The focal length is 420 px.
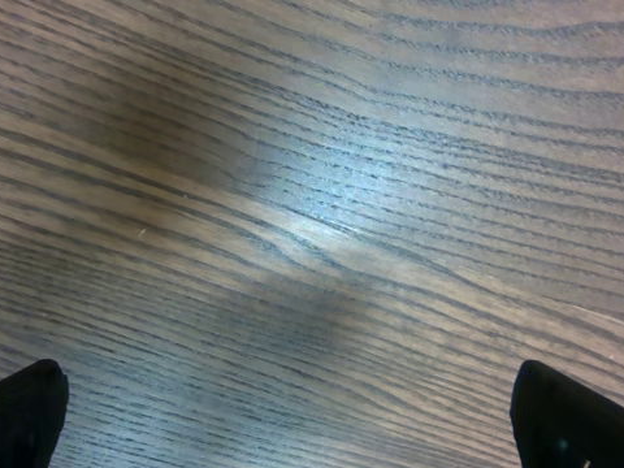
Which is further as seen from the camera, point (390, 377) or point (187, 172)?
point (390, 377)

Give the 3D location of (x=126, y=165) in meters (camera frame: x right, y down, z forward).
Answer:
(-0.065, -0.024, 0.144)

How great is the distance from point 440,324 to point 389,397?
3.5 cm

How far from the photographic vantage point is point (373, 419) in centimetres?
17.0

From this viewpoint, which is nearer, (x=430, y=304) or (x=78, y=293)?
(x=78, y=293)

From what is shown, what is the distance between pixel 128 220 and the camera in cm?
14.6

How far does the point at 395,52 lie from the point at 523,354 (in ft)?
0.427

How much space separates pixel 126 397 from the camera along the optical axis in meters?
0.153

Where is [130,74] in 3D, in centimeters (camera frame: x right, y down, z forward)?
(-6.2, -5.5, 14.0)

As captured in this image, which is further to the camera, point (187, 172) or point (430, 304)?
point (430, 304)

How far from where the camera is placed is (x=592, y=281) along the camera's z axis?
7.06 inches

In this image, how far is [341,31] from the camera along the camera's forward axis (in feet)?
0.495

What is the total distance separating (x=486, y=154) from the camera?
0.543 feet

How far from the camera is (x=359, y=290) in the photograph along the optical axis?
163 millimetres

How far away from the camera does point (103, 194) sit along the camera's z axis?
0.470 ft

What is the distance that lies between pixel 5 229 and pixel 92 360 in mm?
56

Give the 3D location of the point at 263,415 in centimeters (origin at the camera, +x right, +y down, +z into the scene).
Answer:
(-1.9, 7.0, 16.2)

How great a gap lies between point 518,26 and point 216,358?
0.168 meters

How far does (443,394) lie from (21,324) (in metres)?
0.164

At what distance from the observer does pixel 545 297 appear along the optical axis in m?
0.177

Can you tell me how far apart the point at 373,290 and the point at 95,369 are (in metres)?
0.108
